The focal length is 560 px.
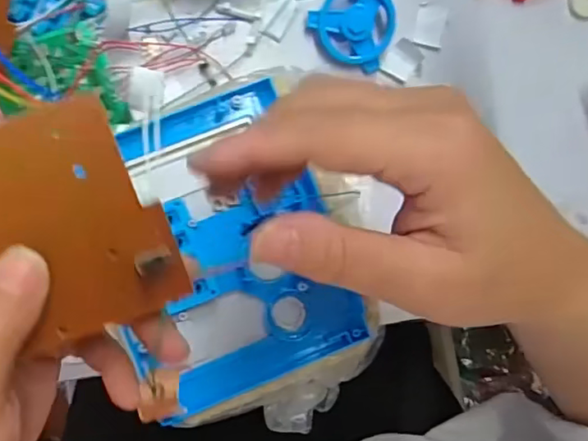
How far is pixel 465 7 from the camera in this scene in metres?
0.391

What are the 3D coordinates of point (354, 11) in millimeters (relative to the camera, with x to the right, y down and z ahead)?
(36, -129, 362)

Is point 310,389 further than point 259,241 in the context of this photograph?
Yes

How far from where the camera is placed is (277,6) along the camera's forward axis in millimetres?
366

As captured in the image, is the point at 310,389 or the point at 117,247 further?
the point at 310,389

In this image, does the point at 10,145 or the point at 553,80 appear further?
the point at 553,80

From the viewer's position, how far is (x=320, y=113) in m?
0.176

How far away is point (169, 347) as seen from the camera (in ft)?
0.650

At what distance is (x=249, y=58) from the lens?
14.46 inches

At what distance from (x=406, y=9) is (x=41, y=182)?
0.964 ft

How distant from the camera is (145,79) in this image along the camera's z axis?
1.117 feet

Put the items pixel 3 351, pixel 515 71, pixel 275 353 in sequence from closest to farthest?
1. pixel 3 351
2. pixel 275 353
3. pixel 515 71

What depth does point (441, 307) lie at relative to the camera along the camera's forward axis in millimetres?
185

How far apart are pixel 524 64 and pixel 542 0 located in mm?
45

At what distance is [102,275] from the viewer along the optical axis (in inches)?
7.16

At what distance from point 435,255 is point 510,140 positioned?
247 mm

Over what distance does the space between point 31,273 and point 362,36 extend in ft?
0.871

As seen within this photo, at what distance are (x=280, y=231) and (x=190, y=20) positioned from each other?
0.235 meters

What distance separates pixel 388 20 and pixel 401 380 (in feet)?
0.880

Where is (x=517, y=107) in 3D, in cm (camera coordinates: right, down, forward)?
(15.2, -7.6, 40.0)

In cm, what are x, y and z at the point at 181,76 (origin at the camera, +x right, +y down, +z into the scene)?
(-7.3, -9.1, 35.9)

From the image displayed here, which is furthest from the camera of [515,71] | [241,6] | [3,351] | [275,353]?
[515,71]

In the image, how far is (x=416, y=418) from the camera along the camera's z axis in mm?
438
